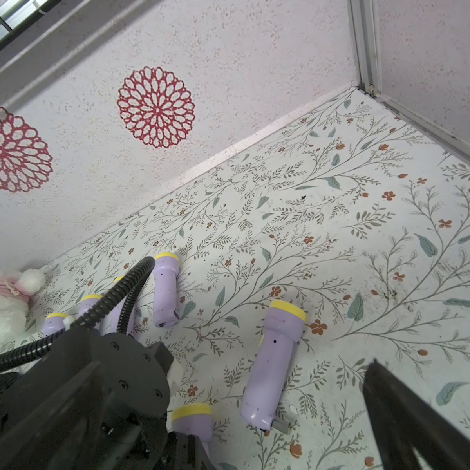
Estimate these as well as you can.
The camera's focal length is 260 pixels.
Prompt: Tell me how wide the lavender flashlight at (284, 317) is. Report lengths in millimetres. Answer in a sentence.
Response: The span of the lavender flashlight at (284, 317) from edge to edge is 36 millimetres.

